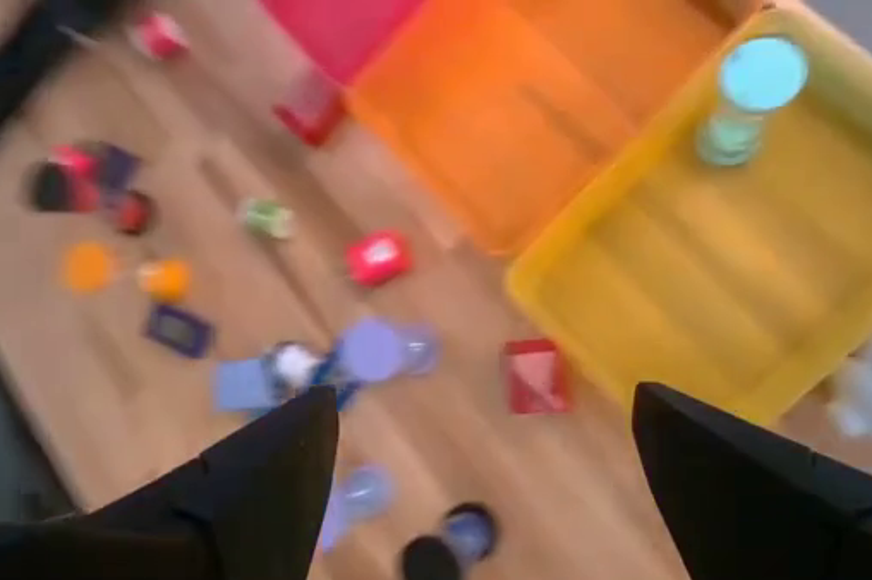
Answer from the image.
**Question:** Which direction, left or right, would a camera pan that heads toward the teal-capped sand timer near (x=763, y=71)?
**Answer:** right

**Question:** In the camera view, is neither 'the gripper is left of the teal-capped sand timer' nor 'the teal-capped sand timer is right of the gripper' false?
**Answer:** yes

